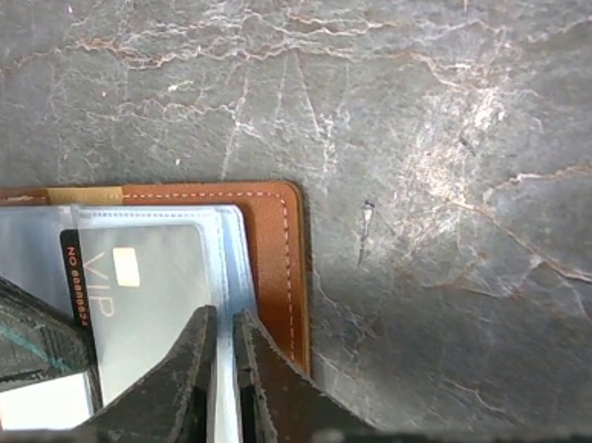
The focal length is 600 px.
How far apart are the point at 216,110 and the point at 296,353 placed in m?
0.064

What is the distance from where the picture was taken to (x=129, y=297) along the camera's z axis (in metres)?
0.169

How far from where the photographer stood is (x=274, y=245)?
14.3 centimetres

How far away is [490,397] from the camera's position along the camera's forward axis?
12.3 cm

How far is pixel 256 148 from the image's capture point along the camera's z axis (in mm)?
147

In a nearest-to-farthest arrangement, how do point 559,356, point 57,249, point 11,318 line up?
1. point 559,356
2. point 11,318
3. point 57,249

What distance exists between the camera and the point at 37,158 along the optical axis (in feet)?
0.660

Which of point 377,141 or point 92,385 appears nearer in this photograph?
point 377,141

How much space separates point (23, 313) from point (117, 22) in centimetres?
8.8

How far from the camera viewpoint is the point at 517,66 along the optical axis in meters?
0.111

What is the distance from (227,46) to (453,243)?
0.235ft

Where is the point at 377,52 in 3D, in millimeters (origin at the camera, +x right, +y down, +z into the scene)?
(16, -34, 126)

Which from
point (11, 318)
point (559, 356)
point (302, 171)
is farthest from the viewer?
point (11, 318)

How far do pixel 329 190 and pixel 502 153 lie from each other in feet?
0.124

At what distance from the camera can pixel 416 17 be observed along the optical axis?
12.0 centimetres

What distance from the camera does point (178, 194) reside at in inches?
6.31

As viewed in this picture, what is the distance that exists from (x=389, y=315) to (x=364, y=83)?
0.050 m

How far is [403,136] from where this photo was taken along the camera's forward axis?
12.5 cm

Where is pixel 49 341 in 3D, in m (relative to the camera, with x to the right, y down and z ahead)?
(-0.073, 0.036, 0.170)

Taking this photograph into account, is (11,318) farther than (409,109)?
Yes

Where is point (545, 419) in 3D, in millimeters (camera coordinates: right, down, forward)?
(47, 38, 117)

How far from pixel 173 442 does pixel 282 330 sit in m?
0.078

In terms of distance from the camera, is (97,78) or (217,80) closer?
(217,80)
